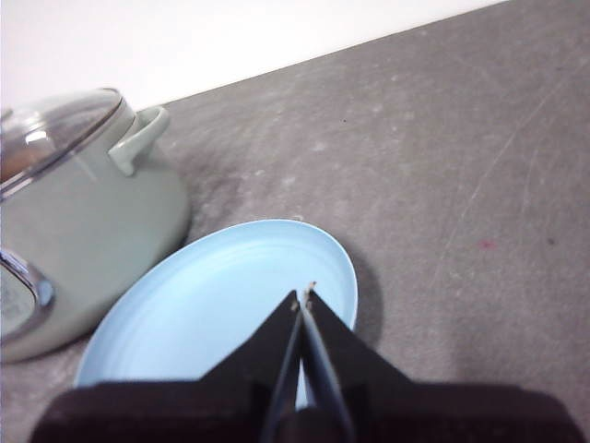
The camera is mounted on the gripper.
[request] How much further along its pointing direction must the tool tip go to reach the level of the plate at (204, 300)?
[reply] 6.6 in
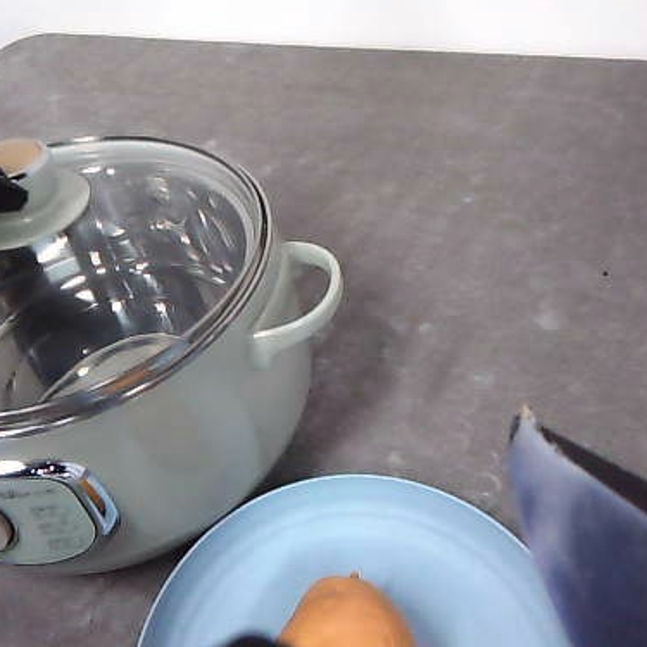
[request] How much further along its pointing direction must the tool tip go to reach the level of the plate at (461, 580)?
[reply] 7.3 in
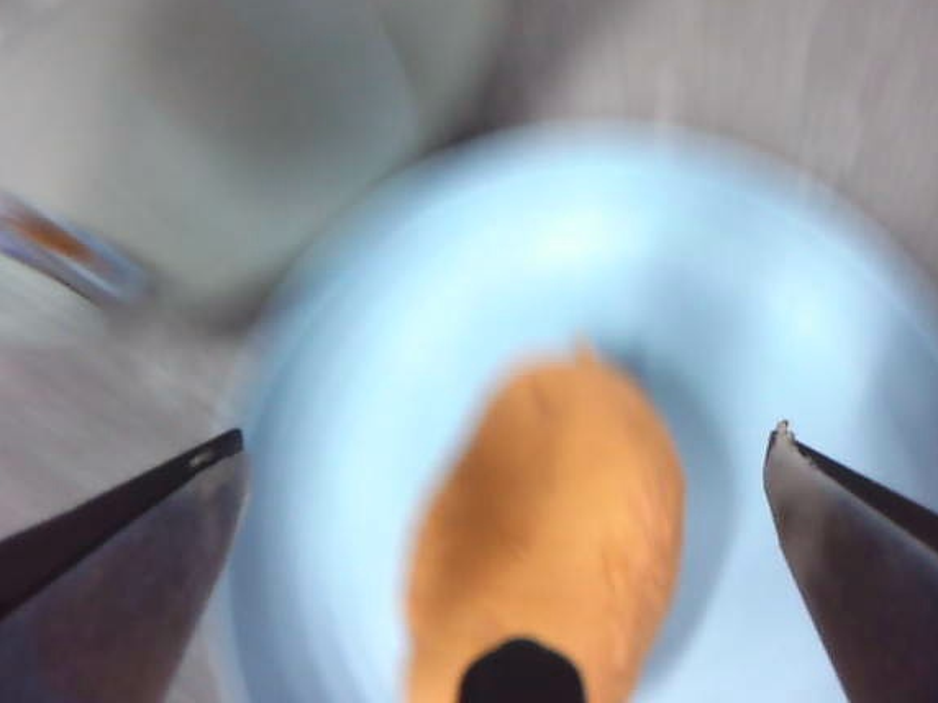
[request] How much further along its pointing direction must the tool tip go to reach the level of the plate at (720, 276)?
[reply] 3.4 in
